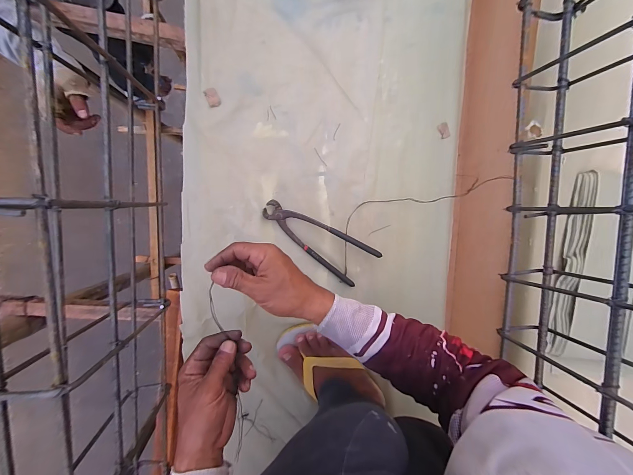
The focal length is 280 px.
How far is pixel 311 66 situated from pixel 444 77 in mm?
255

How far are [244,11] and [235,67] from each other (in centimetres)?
8.8

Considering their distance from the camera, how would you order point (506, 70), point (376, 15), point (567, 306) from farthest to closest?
1. point (506, 70)
2. point (567, 306)
3. point (376, 15)

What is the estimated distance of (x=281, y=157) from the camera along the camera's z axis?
49.1 centimetres

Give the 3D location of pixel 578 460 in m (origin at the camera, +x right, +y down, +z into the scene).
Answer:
(0.148, 0.126, 0.158)

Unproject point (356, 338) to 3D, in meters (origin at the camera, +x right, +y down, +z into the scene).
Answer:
(0.047, 0.119, 0.331)

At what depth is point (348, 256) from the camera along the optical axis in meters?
0.526

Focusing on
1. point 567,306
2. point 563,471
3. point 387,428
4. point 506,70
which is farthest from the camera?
point 506,70

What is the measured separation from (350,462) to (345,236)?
1.102 feet

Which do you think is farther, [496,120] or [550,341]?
[496,120]

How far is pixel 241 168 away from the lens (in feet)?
1.573

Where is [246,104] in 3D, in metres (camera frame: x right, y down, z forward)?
(-0.119, -0.227, 0.477)

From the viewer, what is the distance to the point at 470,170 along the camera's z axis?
0.756m

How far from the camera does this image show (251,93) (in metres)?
0.476

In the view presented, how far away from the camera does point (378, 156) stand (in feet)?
1.694

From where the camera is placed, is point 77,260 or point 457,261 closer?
point 457,261

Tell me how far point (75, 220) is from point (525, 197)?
112.1 centimetres

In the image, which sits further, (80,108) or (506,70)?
(506,70)

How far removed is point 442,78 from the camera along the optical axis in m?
0.528

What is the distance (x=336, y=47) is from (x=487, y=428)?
554mm

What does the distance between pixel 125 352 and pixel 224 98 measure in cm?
50.8

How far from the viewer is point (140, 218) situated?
55.2 cm

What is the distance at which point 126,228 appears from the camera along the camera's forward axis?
0.519 metres
